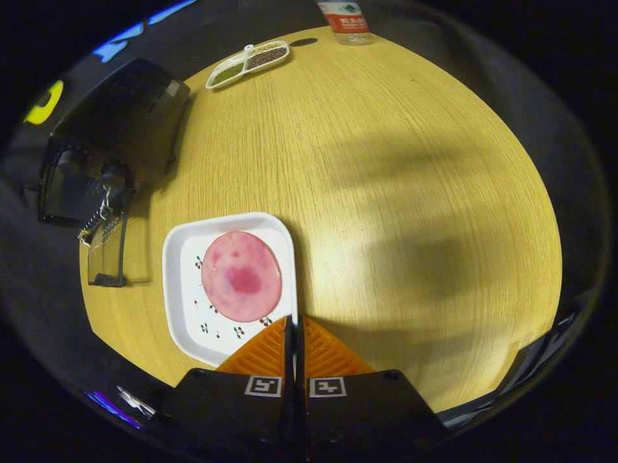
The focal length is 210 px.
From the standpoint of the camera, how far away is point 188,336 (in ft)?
0.55

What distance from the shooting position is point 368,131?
155 millimetres

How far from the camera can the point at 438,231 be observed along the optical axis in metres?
0.13

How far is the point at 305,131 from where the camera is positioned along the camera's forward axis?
0.575 ft

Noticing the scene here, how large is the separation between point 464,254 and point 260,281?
0.506 ft

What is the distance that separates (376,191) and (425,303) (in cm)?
9.9

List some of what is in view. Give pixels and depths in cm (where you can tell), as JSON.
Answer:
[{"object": "table", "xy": [385, 193], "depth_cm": 14.2}, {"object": "clear bottle", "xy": [346, 20]}, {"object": "white square plate", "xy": [186, 289], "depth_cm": 18.2}, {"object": "white divided dish", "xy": [248, 63]}, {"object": "black toaster oven", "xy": [109, 134]}]

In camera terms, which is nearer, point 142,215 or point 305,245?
point 305,245

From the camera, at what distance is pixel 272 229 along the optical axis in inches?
6.25

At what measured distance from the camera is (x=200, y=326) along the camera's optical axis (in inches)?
6.64

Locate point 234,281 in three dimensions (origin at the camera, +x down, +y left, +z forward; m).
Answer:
(0.047, 0.061, 0.157)

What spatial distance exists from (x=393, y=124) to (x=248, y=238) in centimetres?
17.0

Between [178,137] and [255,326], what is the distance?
33.4 cm

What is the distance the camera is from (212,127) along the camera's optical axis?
0.23 meters

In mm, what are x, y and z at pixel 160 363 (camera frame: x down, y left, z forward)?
(248, 240, 197)

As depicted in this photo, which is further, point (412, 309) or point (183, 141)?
point (183, 141)

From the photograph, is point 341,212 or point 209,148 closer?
point 341,212

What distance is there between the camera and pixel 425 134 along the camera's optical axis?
138 millimetres
